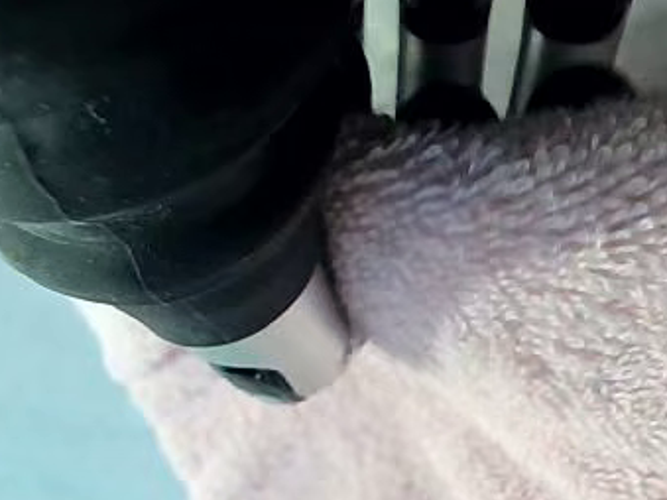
**Question:** What's the camera's distance to the surface at (48, 398)? Answer in centimeters.
**Answer:** 26.5 cm

**Question:** Say whether the surface at (24, 176) sits closer to the lens than the surface at (18, 489) does.
**Answer:** yes

**Question:** What's the distance from my viewpoint to the surface at (164, 115)? Answer in centimeters.
**Answer:** 6.4 cm

